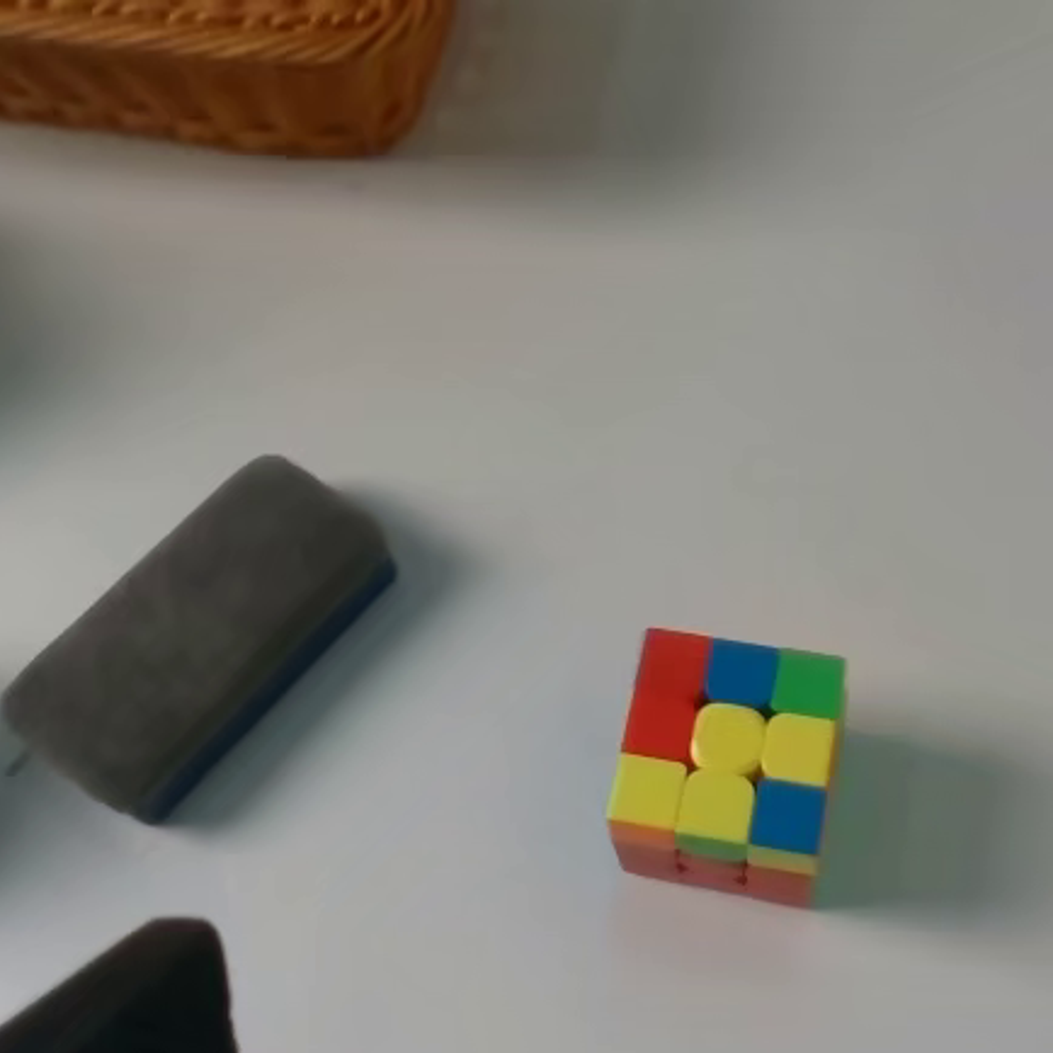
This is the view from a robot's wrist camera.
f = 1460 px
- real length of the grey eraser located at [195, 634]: 11.0 cm
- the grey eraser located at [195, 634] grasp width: 5.8 cm
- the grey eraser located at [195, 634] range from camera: 42.9 cm
